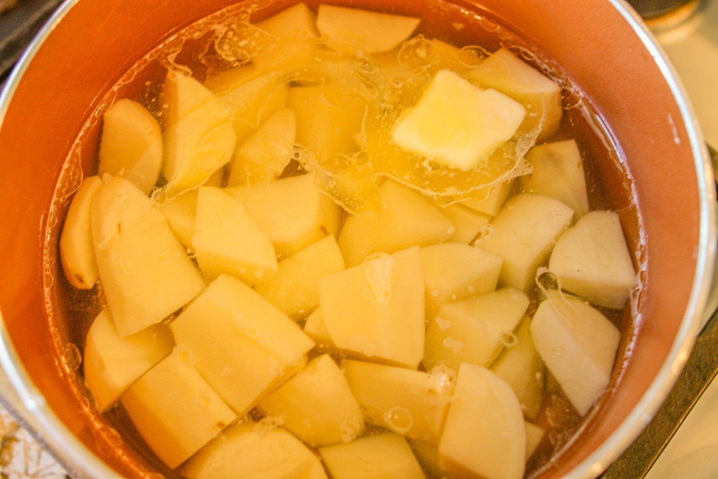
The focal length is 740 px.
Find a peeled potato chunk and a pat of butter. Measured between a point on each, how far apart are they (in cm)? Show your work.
Peeled potato chunk: at (139, 258), depth ~ 22.8 cm
Pat of butter: at (457, 123), depth ~ 23.6 cm
Offset across the image ~ 10.7 cm
Depth offset = 23.6 - 22.8 = 0.8 cm
Straight-line distance = sqrt(offset across the image**2 + depth offset**2) = sqrt(10.7**2 + 0.8**2) = 10.7 cm
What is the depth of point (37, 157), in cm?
23.8
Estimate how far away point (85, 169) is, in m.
0.26
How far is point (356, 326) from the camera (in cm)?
22.1
